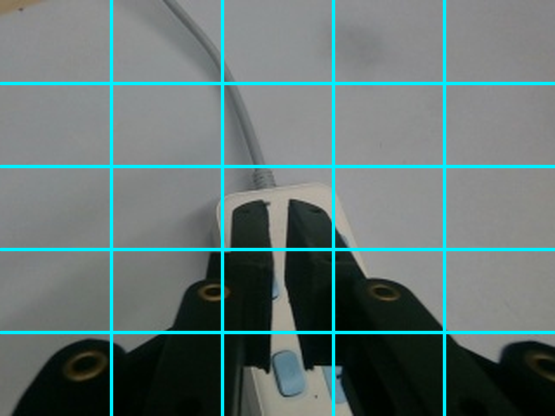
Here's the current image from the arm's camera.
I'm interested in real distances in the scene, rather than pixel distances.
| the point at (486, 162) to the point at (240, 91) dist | 189 millimeters |
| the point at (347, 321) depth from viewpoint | 77 millimeters |
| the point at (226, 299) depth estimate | 68 millimeters |
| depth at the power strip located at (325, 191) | 214 millimeters |
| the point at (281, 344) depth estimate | 173 millimeters |
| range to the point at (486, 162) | 293 millimeters |
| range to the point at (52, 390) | 49 millimeters |
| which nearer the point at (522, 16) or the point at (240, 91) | the point at (240, 91) |
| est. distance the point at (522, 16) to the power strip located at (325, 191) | 321 millimeters |
